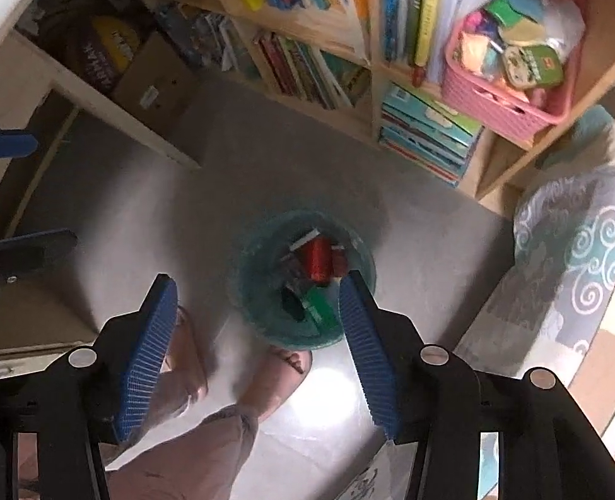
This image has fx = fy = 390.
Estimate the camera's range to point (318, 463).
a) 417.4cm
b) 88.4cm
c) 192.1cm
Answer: b
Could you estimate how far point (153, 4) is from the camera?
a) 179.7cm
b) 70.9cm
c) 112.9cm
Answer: b
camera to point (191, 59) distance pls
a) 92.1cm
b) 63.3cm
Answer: a
